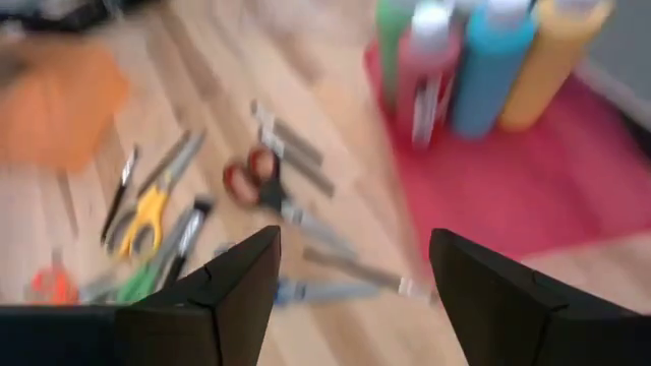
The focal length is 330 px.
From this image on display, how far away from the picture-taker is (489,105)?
1.037 feet

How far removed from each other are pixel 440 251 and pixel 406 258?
0.821 feet

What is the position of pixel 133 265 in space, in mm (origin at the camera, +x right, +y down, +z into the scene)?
(-232, 97, 396)

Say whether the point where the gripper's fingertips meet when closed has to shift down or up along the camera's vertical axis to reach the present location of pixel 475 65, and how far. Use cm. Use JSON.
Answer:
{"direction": "up", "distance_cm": 11.8}

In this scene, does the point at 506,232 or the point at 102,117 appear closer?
the point at 506,232

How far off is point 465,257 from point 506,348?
0.070 feet

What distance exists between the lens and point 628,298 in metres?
0.285

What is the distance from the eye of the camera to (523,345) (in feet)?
0.206

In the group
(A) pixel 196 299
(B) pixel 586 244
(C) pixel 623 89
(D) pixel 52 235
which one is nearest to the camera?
(A) pixel 196 299

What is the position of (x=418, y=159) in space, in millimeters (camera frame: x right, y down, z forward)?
(102, -29, 369)

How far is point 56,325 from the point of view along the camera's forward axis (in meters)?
0.035

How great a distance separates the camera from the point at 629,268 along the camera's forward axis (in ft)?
0.958

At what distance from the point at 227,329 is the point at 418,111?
283mm

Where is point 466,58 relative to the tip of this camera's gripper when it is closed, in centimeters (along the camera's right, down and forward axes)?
(10.6, -12.4, 16.4)

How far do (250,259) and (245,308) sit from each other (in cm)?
1.1

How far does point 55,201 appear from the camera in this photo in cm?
45.7

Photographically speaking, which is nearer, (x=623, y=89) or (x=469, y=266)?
(x=469, y=266)

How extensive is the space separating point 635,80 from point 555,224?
182mm

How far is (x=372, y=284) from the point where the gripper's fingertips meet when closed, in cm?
24.1

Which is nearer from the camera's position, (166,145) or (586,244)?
(586,244)

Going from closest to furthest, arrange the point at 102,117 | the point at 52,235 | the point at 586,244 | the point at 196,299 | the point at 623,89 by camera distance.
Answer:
the point at 196,299
the point at 586,244
the point at 623,89
the point at 52,235
the point at 102,117

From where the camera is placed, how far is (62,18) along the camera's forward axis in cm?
56.1

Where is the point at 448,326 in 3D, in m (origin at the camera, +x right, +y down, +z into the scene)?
(0.113, 0.131, 0.305)

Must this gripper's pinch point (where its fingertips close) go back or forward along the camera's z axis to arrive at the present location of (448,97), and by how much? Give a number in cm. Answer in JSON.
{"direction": "forward", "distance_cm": 19.2}

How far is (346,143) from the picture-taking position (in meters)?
0.400

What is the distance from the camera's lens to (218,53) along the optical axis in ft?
1.656

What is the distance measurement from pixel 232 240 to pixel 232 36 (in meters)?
0.326
